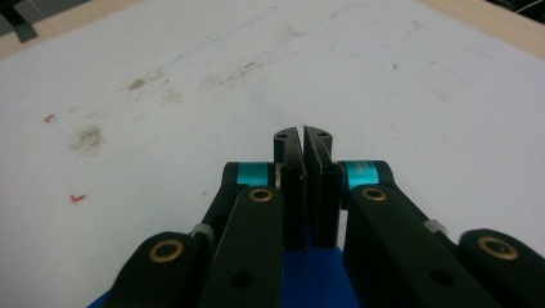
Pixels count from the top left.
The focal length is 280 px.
**Tell me the distance from the camera to pixel (45, 135). Answer in mm.**
235

**How far from the camera would you say pixel (104, 181) is (mm)?**
204

**From where this photo was taken, how far away is pixel (226, 84) (mm)?**
248

**How far off is pixel (490, 136) from whoever took this picture (mm)?**
194

**Camera-to-pixel (460, 173) range (mm)?**
181

**Please report the distance between the lens and pixel (419, 90). Answer in mm.**
223

